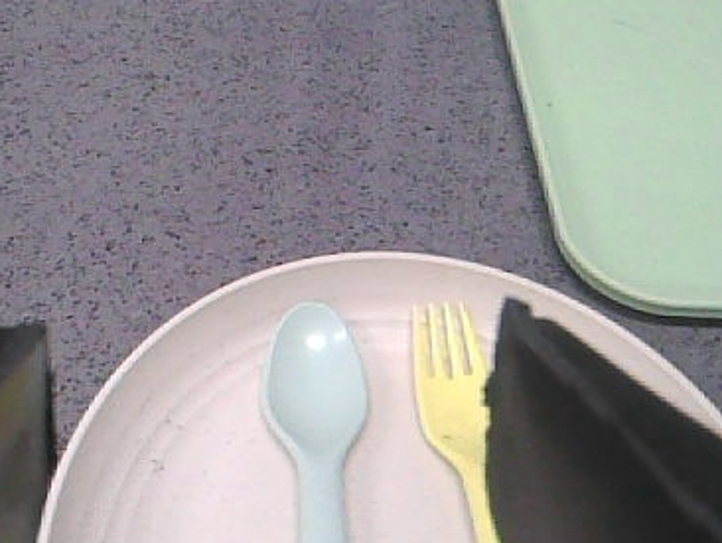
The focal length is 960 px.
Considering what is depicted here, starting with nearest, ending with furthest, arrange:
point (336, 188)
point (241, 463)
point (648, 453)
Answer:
point (648, 453), point (241, 463), point (336, 188)

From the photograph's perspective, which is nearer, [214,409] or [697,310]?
[214,409]

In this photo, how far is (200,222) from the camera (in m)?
0.365

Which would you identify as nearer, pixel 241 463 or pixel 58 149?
pixel 241 463

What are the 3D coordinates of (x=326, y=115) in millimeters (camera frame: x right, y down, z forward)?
(-14, -66, 409)

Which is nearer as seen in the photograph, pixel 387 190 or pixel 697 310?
pixel 697 310

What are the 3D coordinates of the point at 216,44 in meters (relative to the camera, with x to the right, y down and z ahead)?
(-0.066, -0.104, 0.435)

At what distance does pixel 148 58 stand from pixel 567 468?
1.187 feet

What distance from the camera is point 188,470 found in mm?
299

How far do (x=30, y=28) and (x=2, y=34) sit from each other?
0.013 meters

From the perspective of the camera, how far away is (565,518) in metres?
0.102

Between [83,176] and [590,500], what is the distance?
1.021 feet

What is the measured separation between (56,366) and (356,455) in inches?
4.04

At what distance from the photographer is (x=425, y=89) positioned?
1.399 feet

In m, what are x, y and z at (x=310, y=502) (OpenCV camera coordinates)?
(-0.015, 0.066, 0.292)

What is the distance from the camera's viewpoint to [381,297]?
0.333 meters

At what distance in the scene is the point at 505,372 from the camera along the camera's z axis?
11.9 cm

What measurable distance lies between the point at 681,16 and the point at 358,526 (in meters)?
0.308

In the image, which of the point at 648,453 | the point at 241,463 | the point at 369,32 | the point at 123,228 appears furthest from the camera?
the point at 369,32

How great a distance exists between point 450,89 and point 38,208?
18.5 centimetres

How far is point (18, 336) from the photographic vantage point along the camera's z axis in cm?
10.8

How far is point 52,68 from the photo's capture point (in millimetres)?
414

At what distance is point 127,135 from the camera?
0.391 m
